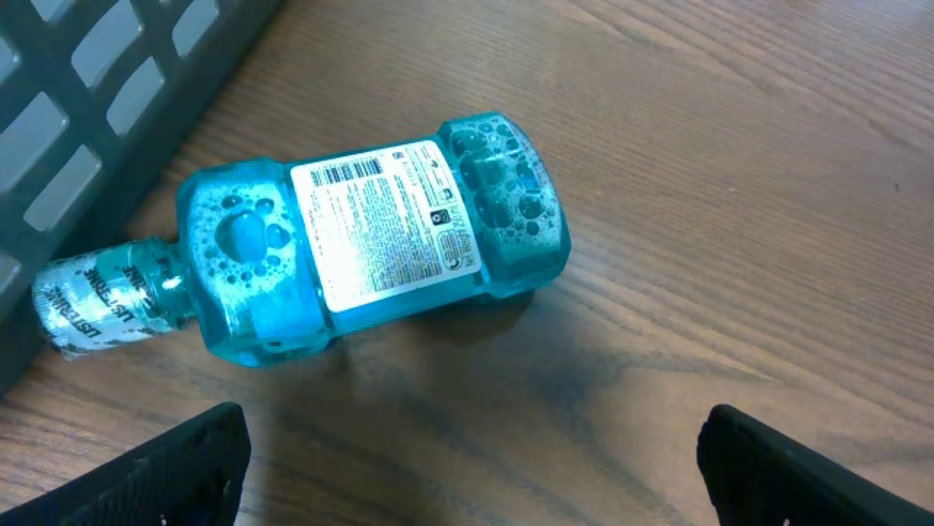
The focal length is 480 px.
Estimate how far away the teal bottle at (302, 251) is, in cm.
15.5
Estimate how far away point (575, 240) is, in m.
0.220
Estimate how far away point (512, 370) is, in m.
0.191
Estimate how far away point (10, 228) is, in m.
0.123
